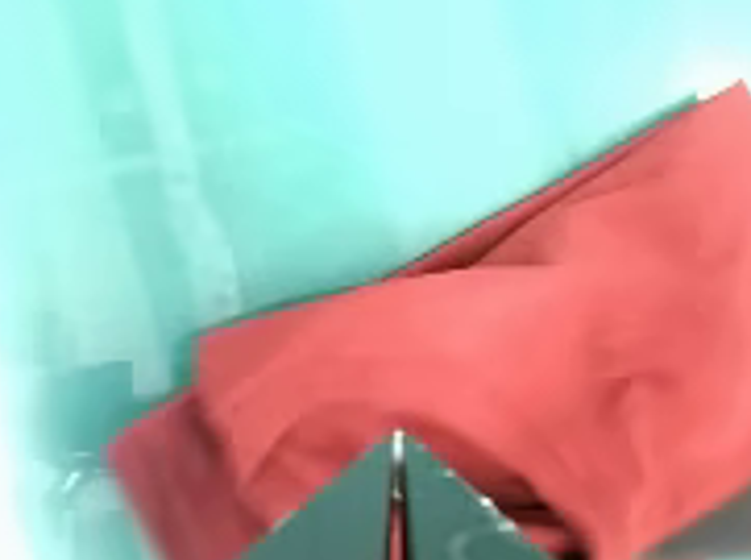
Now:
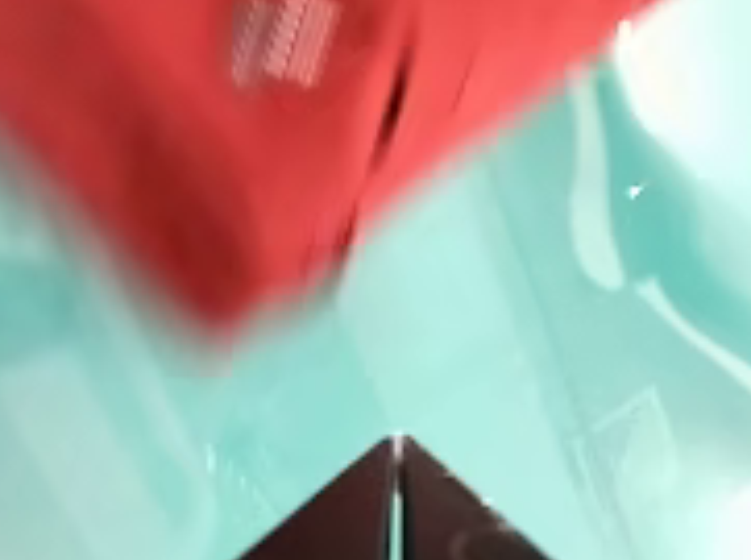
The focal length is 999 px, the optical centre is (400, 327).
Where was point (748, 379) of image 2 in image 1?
out of view
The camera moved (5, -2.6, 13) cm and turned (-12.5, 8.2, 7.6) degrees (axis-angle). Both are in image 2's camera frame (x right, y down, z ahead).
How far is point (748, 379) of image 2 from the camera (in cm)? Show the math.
In image 1: out of view, so can't triangulate
Depth ≈ 47.9 cm
